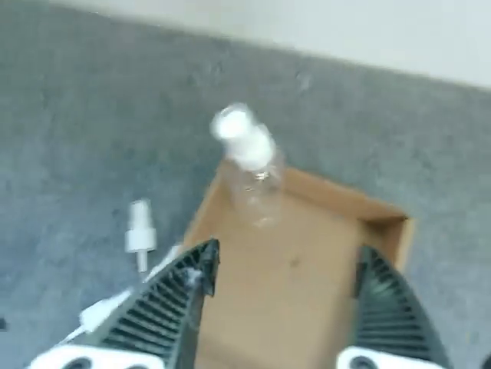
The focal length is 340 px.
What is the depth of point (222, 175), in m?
0.275
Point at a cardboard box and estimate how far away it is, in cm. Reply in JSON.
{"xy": [278, 313], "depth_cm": 27.3}
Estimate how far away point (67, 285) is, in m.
0.290
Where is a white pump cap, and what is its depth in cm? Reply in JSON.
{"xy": [248, 141], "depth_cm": 17.6}
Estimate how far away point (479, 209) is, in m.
0.292
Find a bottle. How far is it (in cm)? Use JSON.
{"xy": [255, 168], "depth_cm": 19.9}
